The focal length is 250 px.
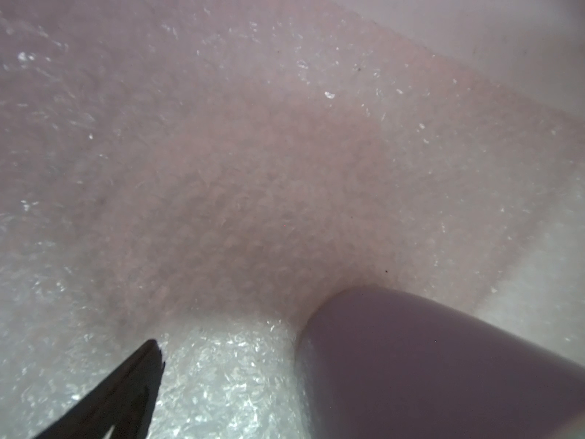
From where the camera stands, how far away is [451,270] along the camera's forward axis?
14.9 centimetres

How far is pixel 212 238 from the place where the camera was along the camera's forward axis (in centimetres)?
10.9

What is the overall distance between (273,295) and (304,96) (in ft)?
0.30

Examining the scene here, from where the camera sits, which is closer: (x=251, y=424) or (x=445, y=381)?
(x=445, y=381)

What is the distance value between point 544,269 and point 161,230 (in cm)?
23.0

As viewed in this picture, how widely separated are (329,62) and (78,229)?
13.2cm

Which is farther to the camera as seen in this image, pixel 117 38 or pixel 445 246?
pixel 445 246

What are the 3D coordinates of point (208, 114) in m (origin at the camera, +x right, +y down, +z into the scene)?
(-0.037, -0.043, 0.105)

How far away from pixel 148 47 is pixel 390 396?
144 millimetres

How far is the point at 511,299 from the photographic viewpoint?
0.17 m

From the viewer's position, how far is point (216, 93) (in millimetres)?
105

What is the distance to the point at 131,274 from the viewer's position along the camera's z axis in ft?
0.33

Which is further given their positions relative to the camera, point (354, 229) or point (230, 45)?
point (354, 229)

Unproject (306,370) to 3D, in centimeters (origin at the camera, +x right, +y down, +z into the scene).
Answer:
(0.6, 6.2, 10.9)

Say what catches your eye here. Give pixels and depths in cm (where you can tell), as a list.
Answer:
- bubble wrap (226, 190): 10.9 cm
- pale lavender mug (454, 361)

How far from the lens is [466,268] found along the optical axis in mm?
153

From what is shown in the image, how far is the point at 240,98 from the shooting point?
0.11m

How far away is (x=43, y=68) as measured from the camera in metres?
0.09
